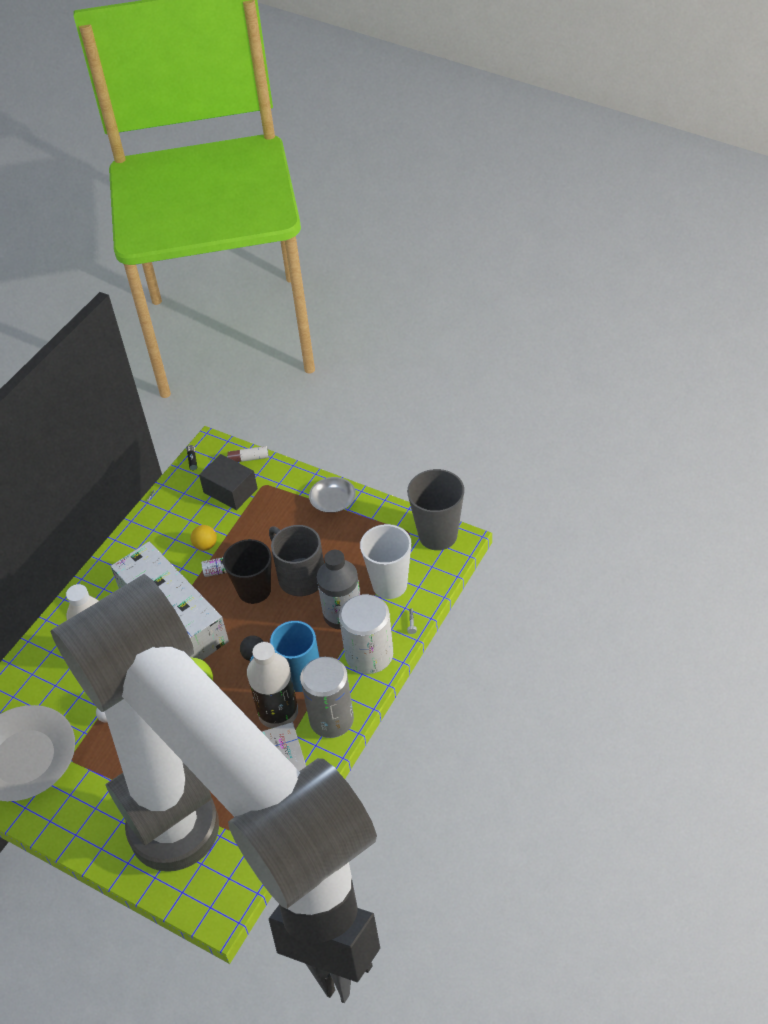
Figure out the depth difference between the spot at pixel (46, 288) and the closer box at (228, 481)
1.46 m
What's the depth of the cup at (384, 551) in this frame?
2.00 m
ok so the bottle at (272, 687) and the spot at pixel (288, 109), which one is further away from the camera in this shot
the spot at pixel (288, 109)
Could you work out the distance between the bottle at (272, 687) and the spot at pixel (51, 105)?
3.07 m
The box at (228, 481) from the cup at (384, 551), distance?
0.31 m
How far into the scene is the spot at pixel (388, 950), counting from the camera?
2.27 m
